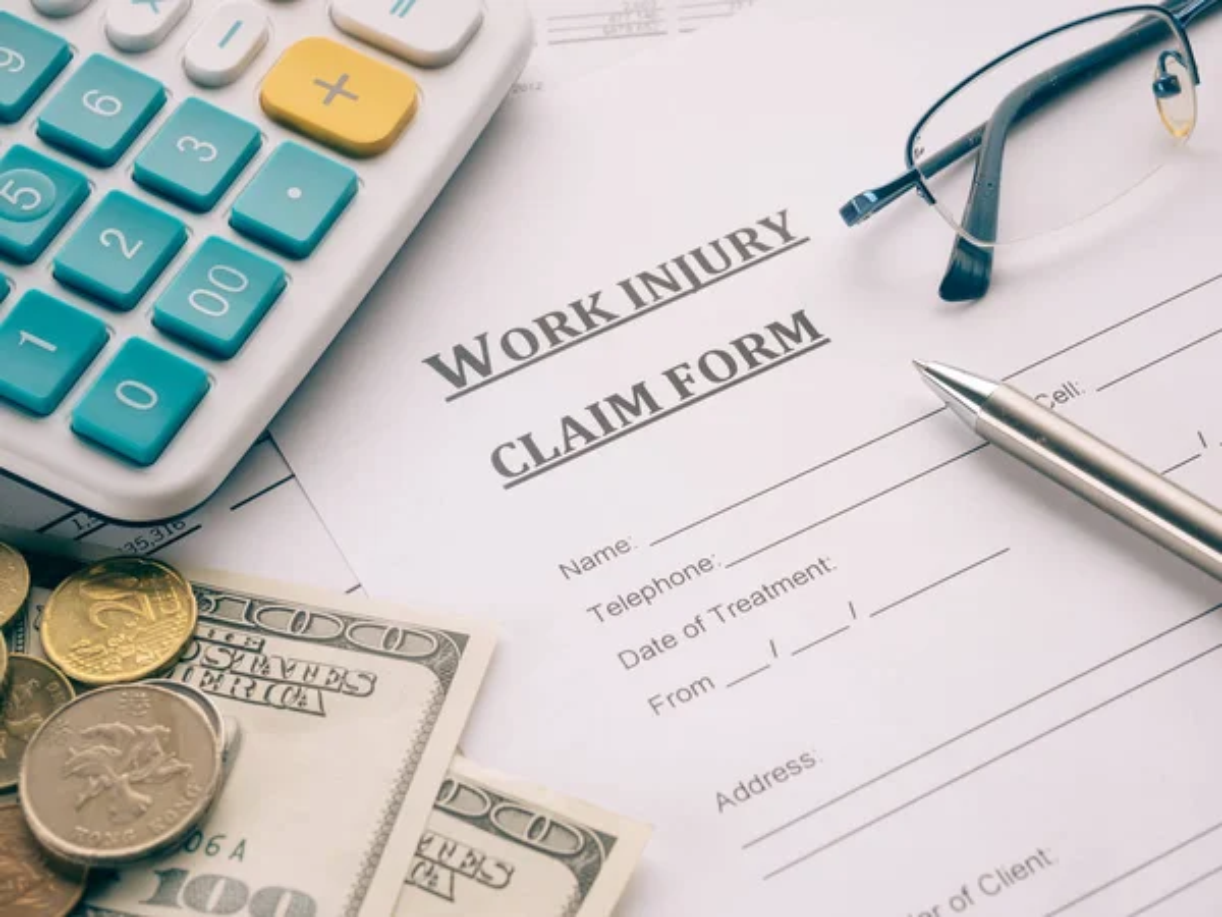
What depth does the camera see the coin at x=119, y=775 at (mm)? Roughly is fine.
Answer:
252 millimeters
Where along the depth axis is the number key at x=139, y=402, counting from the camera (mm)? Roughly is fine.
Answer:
263 millimeters
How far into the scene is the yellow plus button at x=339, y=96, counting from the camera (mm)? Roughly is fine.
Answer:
283 millimeters
